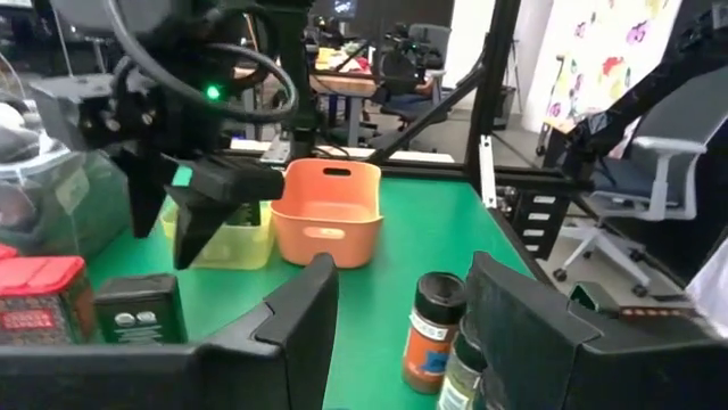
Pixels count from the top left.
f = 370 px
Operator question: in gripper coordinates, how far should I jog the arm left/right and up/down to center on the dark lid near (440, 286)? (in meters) The gripper should go 0.050 m to the right and 0.109 m down.
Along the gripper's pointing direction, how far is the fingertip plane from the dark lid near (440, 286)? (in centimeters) The dark lid near (440, 286) is 16.9 cm ahead.
